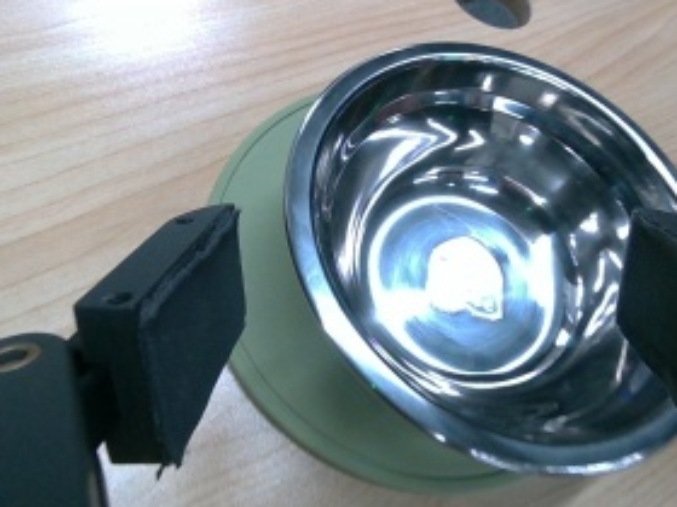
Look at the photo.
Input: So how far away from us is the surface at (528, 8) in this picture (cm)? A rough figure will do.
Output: 28 centimeters
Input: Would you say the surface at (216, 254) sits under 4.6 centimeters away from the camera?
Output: no
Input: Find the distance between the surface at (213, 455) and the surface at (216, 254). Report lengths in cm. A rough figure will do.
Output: 8 centimeters
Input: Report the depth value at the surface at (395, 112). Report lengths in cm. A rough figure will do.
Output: 17 centimeters
